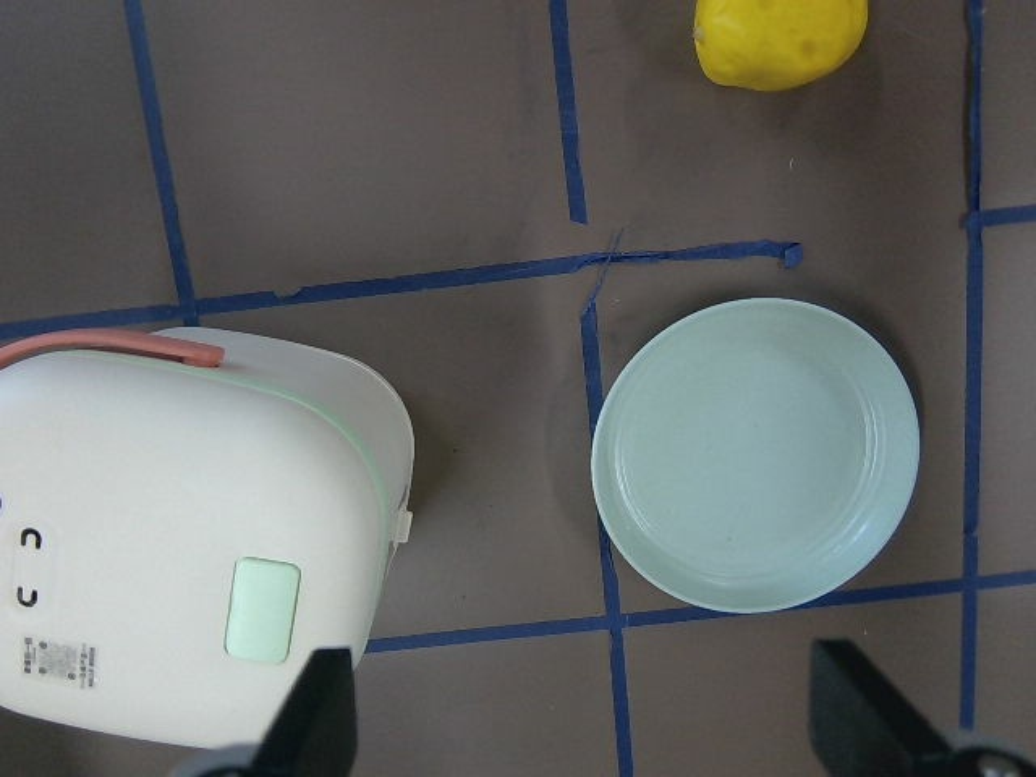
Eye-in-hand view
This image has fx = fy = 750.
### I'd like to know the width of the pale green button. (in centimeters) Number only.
2.5

